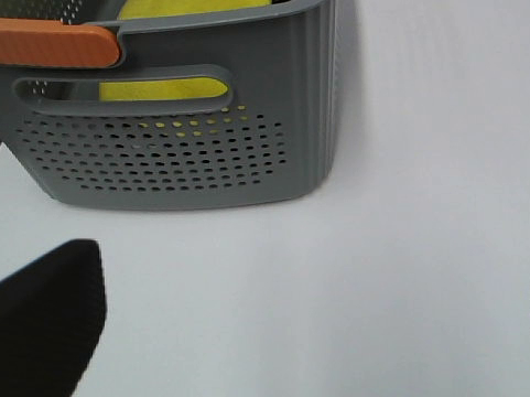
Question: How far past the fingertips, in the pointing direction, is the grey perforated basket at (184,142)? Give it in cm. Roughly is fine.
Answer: 21 cm

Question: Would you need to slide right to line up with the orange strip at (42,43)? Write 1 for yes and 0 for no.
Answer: 0

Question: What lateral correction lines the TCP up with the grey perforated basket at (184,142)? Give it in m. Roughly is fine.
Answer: 0.08 m to the left

